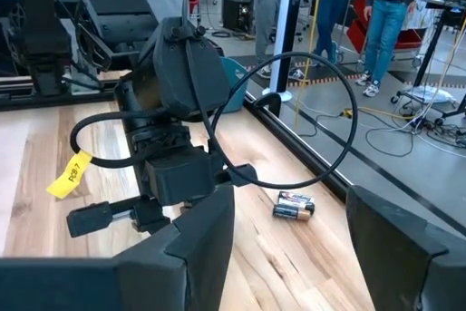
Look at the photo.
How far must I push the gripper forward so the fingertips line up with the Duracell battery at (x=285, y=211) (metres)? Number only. 0.236
